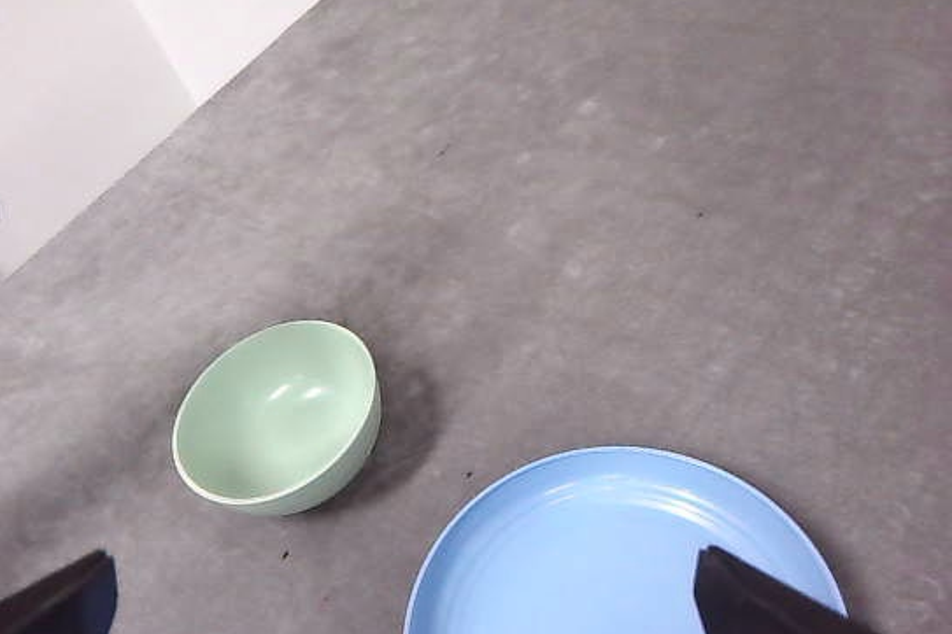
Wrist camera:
| the bowl at (277, 415) offset left or right of the jaws | Left by 9.0 centimeters. |
| the bowl at (277, 415) ahead of fingertips along the approach axis | 40.8 centimeters. |
